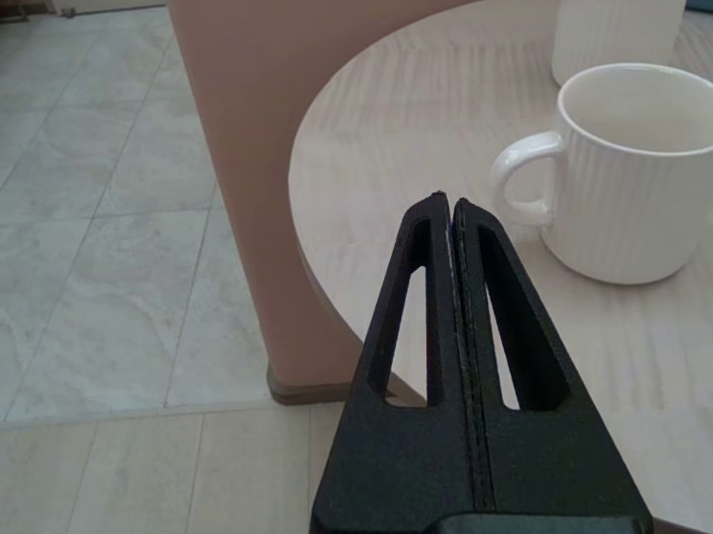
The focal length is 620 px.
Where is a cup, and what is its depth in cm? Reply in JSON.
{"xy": [618, 10], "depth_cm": 43.1}
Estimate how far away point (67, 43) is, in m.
2.048
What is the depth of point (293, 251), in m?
0.884
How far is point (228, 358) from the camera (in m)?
1.147
